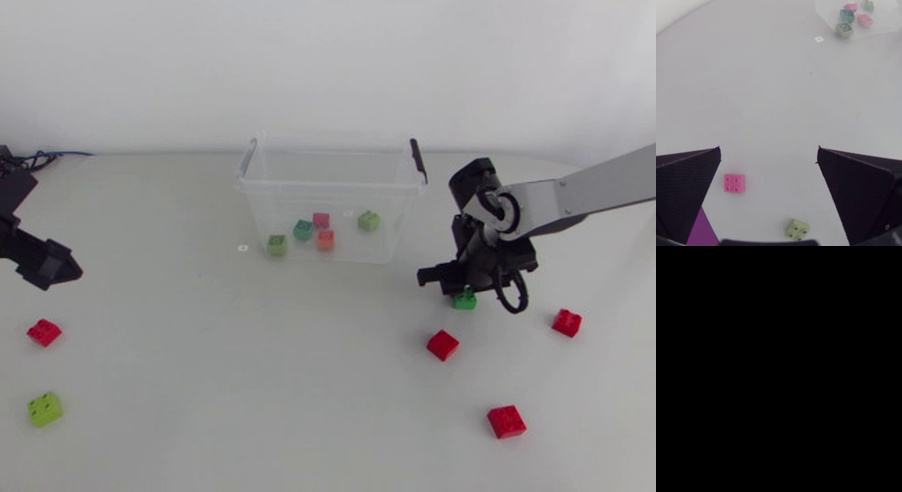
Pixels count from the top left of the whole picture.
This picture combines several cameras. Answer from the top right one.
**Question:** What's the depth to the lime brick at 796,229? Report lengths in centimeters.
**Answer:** 20.7 centimeters from the camera.

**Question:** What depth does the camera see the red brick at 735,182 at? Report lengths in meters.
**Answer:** Maybe 0.233 meters.

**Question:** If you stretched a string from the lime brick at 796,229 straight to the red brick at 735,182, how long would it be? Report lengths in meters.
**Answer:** Approximately 0.128 meters.

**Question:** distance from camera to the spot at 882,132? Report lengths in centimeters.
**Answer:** 25.0 centimeters or so.

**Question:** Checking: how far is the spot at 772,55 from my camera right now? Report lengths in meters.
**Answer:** Approximately 0.307 meters.

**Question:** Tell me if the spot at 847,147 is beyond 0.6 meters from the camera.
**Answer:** no

